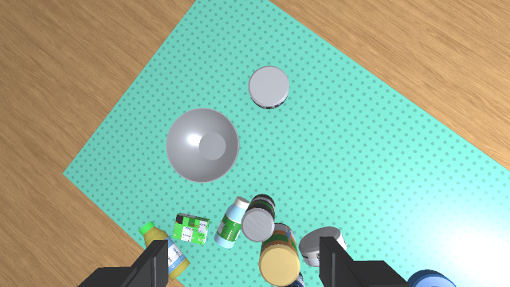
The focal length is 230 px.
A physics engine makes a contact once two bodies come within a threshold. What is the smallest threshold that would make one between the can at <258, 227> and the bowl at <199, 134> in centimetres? 7.2
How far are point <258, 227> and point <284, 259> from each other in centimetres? 6.7
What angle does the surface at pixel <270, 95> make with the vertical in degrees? 90
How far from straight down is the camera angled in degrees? 6
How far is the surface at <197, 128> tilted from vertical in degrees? 42
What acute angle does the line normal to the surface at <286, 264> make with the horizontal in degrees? 90
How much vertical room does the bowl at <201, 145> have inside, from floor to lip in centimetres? 6.9
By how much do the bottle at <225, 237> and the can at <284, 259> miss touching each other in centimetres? 4.6
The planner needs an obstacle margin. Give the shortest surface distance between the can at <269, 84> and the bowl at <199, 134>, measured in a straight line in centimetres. 6.8
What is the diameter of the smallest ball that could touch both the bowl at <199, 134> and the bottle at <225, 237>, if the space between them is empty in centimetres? 5.8
